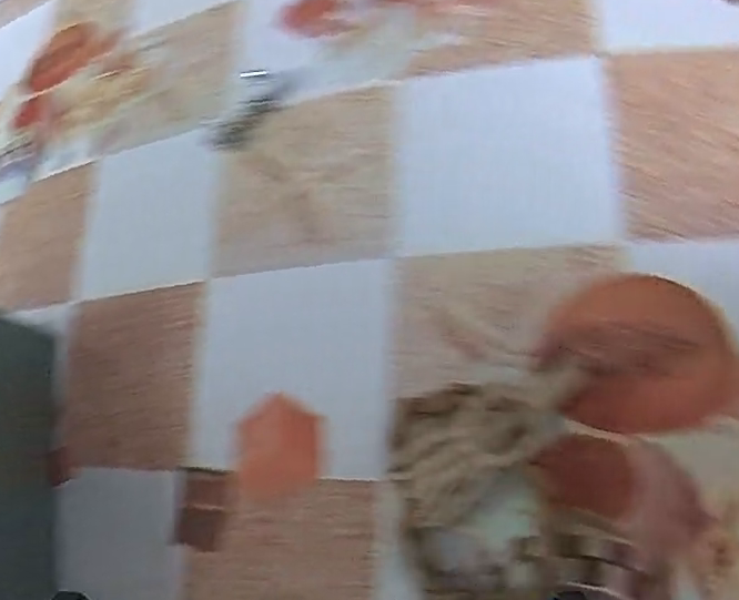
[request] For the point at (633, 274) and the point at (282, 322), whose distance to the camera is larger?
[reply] point at (282, 322)
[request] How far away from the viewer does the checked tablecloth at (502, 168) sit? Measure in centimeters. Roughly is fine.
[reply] 20
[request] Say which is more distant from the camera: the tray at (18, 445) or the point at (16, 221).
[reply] point at (16, 221)
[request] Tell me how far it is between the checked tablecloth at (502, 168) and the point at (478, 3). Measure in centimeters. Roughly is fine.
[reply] 7
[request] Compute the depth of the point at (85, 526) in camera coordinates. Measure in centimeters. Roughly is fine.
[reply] 22
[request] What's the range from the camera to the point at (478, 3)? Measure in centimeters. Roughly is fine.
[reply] 22
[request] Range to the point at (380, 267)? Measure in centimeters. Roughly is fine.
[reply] 20
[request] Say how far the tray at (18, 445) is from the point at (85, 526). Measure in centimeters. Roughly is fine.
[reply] 4
